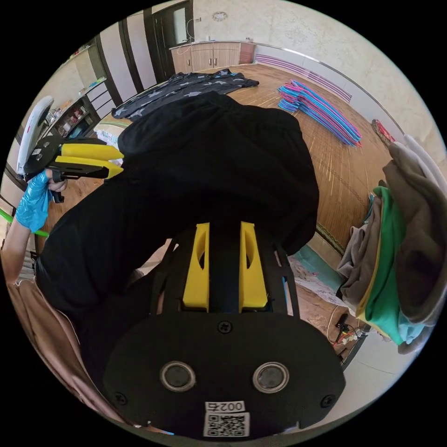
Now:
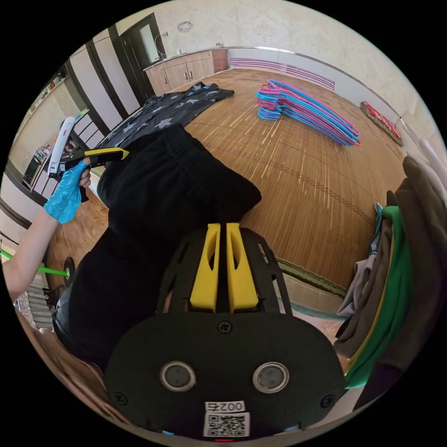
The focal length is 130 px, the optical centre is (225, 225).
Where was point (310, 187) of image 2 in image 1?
[316, 162]
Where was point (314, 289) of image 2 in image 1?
[318, 236]
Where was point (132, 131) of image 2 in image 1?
[159, 96]
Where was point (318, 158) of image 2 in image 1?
[324, 146]
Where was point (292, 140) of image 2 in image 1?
[304, 129]
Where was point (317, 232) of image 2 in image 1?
[320, 193]
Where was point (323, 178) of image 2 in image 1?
[327, 160]
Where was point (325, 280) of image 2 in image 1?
[327, 232]
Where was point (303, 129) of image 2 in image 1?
[314, 124]
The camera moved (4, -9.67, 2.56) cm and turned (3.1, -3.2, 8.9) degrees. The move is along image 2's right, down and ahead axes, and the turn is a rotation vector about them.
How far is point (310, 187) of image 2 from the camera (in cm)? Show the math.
In image 1: (316, 162)
Lens distortion: too large to triangulate
Depth ≈ 21.9 cm
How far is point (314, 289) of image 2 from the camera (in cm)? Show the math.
In image 1: (318, 236)
Lens distortion: too large to triangulate
Depth ≈ 16.0 cm
